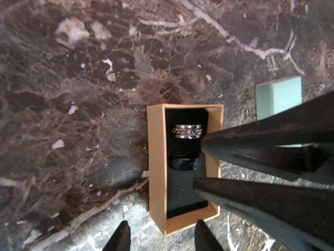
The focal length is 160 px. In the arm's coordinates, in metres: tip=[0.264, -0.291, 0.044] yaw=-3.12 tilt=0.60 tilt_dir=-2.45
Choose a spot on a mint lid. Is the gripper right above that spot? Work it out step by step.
Mint lid: pixel (278, 97)
Going straight down, the gripper lands at: (142, 206)
Gap right in the picture ~ 0.131 m
Gap up in the picture ~ 0.078 m
Picture right, in the arm's axes = (cos(yaw), sin(yaw)) = (cos(-3.12), sin(-3.12)) = (-1.000, -0.022)
Picture up, in the arm's axes = (-sin(yaw), cos(yaw)) = (0.022, -1.000)
Move = gap right * picture right + gap up * picture up = 0.131 * (-1.000, -0.022) + 0.078 * (0.022, -1.000) = (-0.129, -0.081) m
New position = tip + move = (0.264, -0.291) + (-0.129, -0.081) = (0.135, -0.372) m
Length of the move = sqrt((-0.129)**2 + (-0.081)**2) = 0.152 m
Lined up (within 0.02 m)? 0.152 >= 0.02, so no
